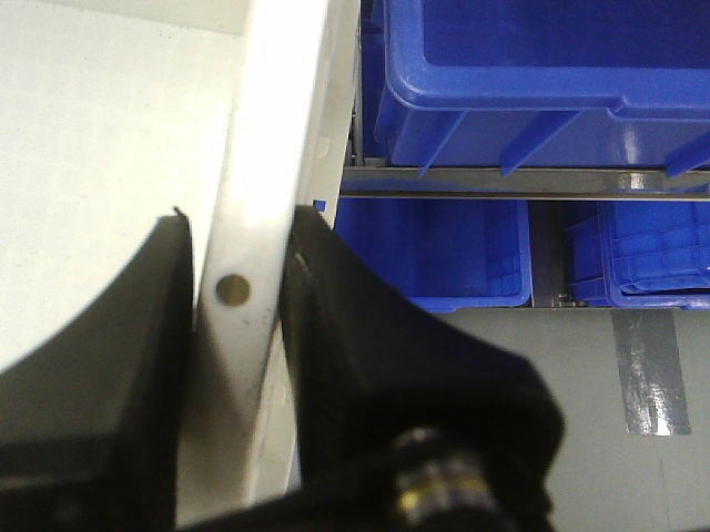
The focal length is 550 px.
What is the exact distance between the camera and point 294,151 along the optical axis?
107 mm

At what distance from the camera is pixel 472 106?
0.29m

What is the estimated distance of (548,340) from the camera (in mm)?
1125

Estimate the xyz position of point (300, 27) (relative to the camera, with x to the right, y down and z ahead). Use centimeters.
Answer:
(-1.0, -4.2, 10.6)

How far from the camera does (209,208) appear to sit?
29.5 cm

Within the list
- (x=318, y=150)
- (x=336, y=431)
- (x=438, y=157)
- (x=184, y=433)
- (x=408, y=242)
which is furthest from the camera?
(x=408, y=242)

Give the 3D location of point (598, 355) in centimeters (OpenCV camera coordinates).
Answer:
(50.8, 22.4, 113.5)

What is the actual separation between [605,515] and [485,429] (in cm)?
125.2

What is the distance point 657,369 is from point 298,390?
1246mm

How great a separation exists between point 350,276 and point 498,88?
0.23m

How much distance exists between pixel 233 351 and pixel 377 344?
42mm

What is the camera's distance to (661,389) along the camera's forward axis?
3.705 feet

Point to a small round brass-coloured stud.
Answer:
[231,290]

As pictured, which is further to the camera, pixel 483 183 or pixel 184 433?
pixel 483 183

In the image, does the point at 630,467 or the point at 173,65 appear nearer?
the point at 173,65

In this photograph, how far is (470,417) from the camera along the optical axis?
0.199 feet

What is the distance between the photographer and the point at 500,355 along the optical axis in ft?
0.22

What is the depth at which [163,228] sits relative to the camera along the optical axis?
110mm
